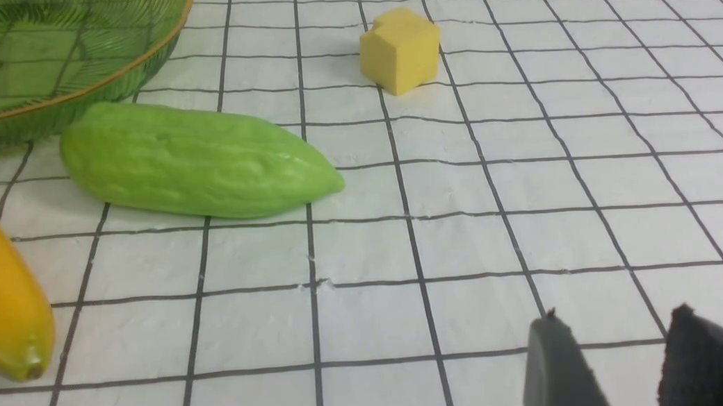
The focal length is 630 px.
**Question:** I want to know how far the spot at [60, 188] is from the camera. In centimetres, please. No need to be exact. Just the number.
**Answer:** 32

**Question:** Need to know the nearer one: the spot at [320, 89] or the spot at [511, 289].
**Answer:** spot at [511, 289]

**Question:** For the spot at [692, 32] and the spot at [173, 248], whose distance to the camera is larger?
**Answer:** spot at [692, 32]

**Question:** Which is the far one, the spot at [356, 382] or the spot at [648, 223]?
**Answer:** spot at [648, 223]

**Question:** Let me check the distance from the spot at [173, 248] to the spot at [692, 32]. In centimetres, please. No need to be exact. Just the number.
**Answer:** 40

